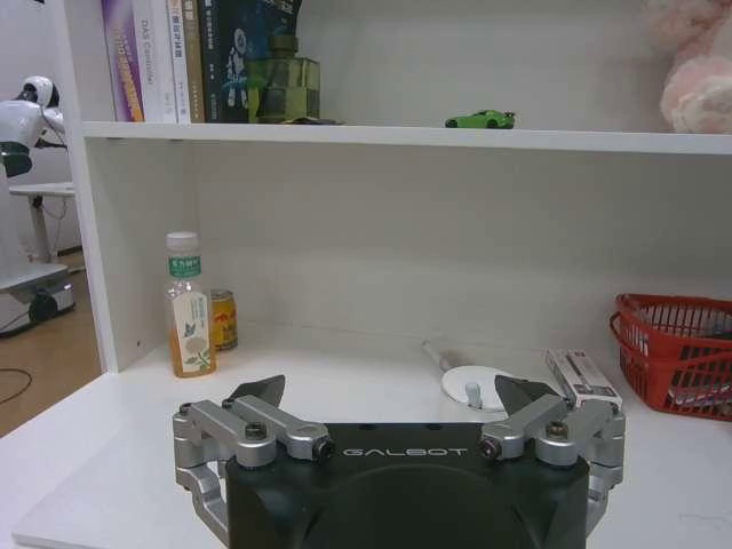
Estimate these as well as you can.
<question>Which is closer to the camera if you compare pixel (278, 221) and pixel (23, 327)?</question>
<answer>pixel (278, 221)</answer>
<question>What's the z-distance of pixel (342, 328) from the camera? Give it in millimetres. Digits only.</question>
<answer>823</answer>
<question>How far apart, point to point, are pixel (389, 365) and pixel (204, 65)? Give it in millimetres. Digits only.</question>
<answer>487</answer>
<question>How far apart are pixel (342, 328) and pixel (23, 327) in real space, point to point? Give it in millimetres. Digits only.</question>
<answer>2627</answer>
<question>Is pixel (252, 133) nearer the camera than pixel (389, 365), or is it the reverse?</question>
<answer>pixel (252, 133)</answer>
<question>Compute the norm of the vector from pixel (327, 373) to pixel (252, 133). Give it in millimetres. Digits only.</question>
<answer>355</answer>
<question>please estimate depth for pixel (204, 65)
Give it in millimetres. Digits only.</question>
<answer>552</answer>
